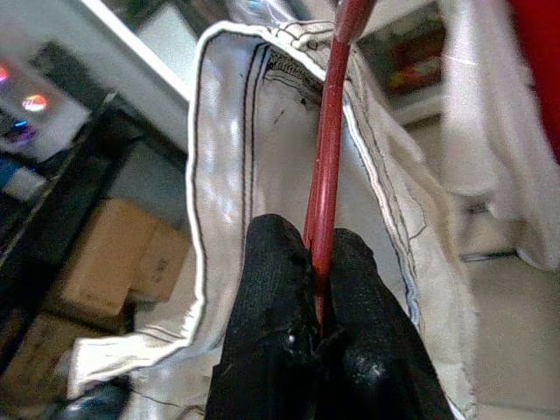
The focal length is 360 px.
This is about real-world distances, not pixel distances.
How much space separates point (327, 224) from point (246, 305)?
0.080 ft

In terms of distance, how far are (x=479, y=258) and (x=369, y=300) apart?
37.04 inches

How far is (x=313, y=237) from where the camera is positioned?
75 millimetres

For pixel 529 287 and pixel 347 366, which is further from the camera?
pixel 529 287

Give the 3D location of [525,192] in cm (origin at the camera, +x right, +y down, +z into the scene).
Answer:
(45.5, -2.2, 65.5)

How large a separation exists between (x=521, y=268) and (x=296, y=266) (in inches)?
37.18

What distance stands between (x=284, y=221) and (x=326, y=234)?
18 millimetres

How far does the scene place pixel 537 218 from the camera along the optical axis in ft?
2.250

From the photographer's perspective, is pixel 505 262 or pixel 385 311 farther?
pixel 505 262

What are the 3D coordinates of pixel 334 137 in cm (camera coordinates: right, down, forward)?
(1.2, -1.5, 8.1)

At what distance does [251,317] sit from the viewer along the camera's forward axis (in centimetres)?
6.2

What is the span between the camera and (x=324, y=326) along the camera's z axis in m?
0.063

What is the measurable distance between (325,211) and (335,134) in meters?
0.018

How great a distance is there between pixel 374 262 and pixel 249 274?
27mm

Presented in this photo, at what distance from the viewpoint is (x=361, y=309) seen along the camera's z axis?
0.062 metres

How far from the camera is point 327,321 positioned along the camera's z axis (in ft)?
0.209

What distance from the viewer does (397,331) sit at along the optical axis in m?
0.059

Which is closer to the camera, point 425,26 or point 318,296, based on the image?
point 318,296

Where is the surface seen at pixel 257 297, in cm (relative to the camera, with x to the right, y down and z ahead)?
(-0.4, 1.7, 6.4)

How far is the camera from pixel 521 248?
0.816 metres

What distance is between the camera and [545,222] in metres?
0.675
